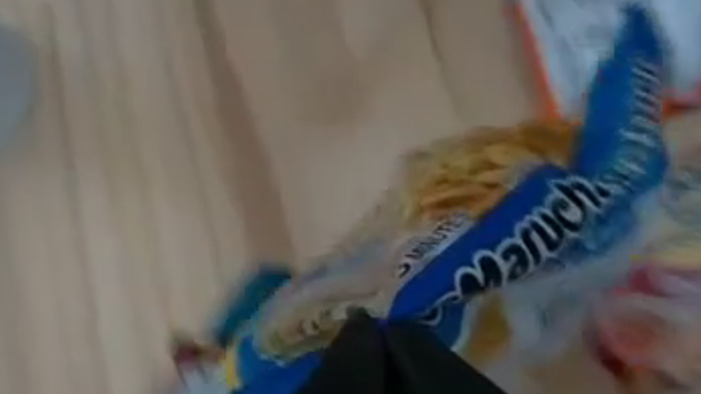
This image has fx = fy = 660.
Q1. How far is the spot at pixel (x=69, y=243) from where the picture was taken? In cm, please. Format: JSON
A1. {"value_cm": 42.9}

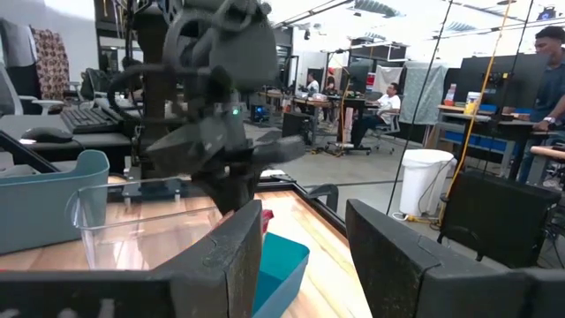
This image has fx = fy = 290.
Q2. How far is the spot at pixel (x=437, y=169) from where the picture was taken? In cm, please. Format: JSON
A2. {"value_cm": 240.3}

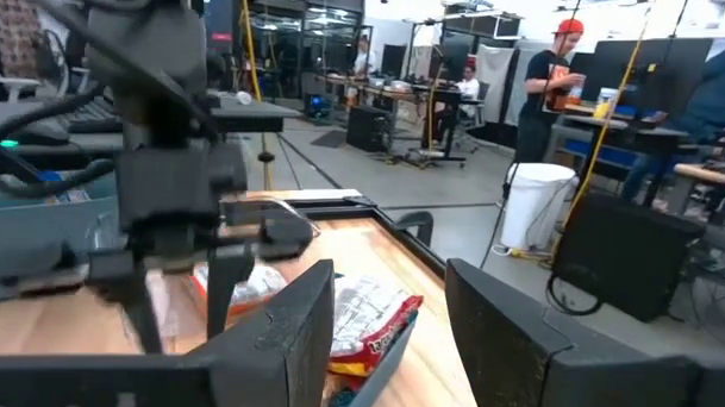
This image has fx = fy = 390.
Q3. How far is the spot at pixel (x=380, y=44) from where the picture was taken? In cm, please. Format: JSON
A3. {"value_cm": 523.2}

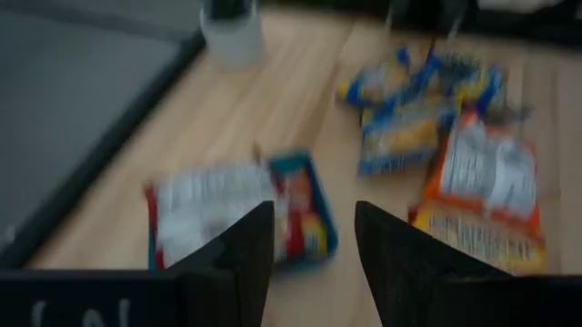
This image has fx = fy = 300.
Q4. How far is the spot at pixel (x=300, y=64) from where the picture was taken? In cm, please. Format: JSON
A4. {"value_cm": 50.6}

